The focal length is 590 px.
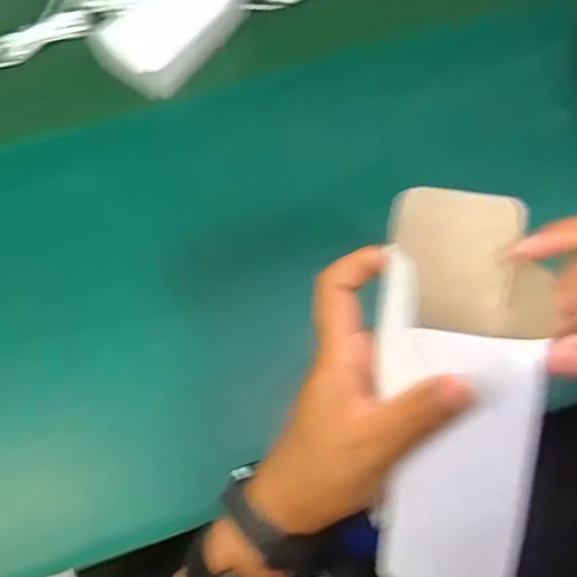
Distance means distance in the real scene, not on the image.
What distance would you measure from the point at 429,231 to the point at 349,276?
47 millimetres

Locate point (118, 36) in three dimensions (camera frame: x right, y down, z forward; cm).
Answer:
(-14.4, -21.4, 50.1)

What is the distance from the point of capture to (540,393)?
26.9cm

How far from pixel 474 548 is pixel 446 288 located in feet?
0.426

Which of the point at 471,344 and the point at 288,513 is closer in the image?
the point at 471,344

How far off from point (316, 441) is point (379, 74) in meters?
0.450

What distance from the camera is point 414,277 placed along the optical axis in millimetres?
288

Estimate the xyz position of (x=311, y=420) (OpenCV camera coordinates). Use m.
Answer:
(0.012, 0.065, 0.298)

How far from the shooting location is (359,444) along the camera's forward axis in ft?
0.916

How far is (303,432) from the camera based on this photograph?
301 millimetres

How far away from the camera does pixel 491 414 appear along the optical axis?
274 mm

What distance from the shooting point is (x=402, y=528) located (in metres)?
0.304

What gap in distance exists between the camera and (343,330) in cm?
30.7

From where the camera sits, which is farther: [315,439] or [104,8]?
[104,8]

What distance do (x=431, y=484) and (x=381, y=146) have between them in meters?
0.429

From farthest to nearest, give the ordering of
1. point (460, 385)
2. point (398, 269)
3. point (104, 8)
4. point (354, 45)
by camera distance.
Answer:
1. point (354, 45)
2. point (104, 8)
3. point (398, 269)
4. point (460, 385)

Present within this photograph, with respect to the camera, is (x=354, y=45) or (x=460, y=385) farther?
(x=354, y=45)

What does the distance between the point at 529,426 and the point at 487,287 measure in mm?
69

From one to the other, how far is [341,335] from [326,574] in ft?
0.460

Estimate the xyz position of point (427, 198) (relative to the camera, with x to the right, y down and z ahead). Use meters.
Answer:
(0.067, -0.043, 0.281)

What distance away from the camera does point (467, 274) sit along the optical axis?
294mm

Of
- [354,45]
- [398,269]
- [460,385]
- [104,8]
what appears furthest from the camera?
[354,45]

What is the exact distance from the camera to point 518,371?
26.6cm
